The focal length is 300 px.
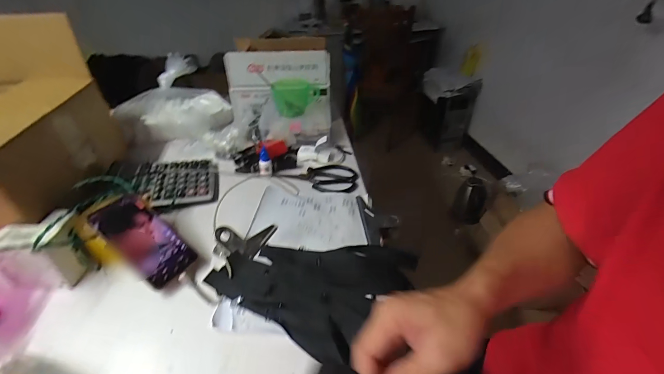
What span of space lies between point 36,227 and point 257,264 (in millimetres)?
313

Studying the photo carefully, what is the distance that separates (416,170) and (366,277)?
1832mm

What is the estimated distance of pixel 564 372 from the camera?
1.185 ft

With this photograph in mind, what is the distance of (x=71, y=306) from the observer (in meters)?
0.430

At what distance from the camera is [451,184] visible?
2.091 meters

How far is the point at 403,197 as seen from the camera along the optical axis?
7.031ft

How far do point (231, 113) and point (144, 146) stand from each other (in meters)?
0.244

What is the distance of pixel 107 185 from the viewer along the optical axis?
514 mm

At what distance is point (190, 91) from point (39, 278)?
56.0cm

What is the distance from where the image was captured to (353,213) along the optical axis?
57.3 cm

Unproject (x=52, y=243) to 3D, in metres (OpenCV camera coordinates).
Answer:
(-0.375, 0.076, 0.408)

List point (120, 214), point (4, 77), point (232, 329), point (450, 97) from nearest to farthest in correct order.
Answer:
1. point (232, 329)
2. point (120, 214)
3. point (4, 77)
4. point (450, 97)

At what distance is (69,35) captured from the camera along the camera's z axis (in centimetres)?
59.3

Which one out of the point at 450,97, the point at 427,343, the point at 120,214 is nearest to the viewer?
the point at 427,343

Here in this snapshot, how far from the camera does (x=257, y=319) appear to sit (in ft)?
1.321

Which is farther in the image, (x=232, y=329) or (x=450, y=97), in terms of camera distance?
(x=450, y=97)

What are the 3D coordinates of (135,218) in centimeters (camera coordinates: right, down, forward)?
(-30.6, 4.9, 47.3)

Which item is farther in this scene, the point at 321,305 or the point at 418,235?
the point at 418,235

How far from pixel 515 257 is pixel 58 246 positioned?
22.58 inches

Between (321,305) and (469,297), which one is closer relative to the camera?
(469,297)

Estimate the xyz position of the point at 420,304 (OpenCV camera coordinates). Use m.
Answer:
(0.076, 0.100, 0.261)

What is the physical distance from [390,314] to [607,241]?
231 mm

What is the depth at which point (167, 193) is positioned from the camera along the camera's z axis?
586mm
